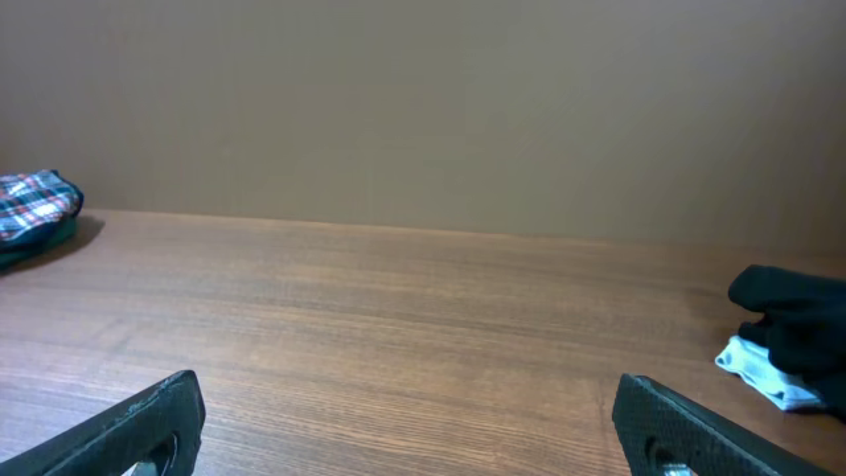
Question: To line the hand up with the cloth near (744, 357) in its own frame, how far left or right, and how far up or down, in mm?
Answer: right 276 millimetres and down 172 millimetres

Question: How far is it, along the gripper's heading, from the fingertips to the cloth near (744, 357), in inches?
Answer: 8.5 inches

